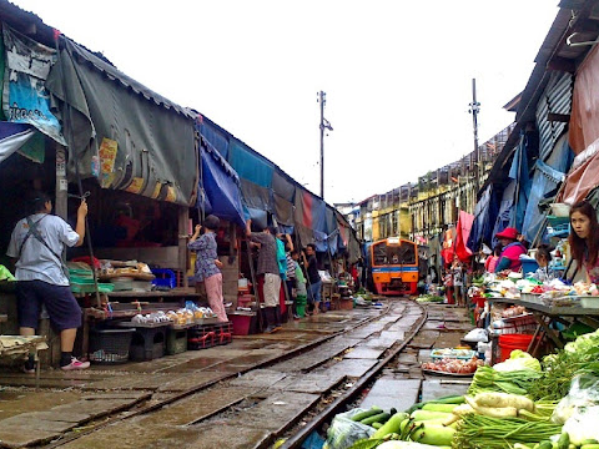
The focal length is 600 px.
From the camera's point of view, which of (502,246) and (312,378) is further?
(502,246)

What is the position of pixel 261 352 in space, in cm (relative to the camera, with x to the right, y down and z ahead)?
(-60, 199, 931)

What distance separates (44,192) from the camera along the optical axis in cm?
825

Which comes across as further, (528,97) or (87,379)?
(528,97)

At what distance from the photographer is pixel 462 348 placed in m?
8.78

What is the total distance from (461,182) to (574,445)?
1437 inches

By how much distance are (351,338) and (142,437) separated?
8016mm

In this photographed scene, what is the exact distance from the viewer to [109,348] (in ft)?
25.6

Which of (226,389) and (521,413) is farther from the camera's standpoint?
(226,389)

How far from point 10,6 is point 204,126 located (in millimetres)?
5354

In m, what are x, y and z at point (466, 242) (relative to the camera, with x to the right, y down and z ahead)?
(5.54, 0.60, 20.36)

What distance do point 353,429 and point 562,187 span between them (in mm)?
6675

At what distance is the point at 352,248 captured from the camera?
29.1m

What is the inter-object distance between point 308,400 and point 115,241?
6.71m

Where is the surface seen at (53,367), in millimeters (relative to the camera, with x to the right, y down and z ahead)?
(-2996, 1738, 7133)

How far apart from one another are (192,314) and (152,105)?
3.44 m

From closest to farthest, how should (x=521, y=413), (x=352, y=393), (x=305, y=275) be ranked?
(x=521, y=413) → (x=352, y=393) → (x=305, y=275)

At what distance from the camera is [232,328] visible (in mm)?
12144

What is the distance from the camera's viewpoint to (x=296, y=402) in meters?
5.74

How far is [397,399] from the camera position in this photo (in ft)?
19.2

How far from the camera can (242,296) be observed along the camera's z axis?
12.8 meters

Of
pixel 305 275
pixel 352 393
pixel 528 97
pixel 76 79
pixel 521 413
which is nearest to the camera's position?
pixel 521 413

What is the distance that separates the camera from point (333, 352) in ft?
31.9
